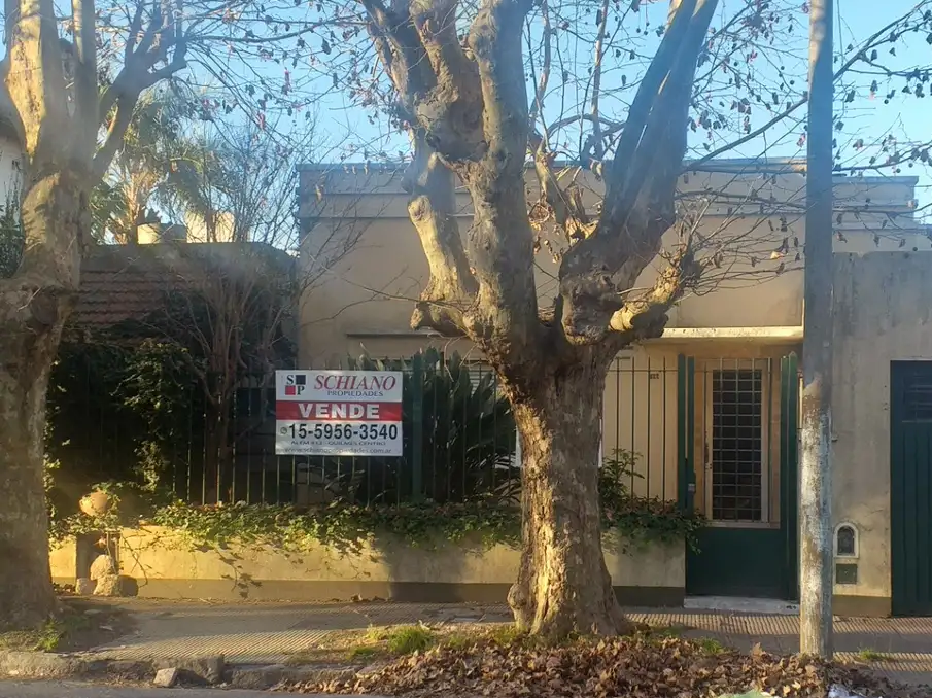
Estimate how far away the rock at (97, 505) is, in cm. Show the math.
Edge pixels: (79, 503), (111, 503)
Actual size: about 31.7 cm
Apparent size = 111 - 79 = 32 px
Focal length: about 950 px
Depth = focal length * actual size / apparent size = 950 * 31.7 / 32 = 941.1 cm
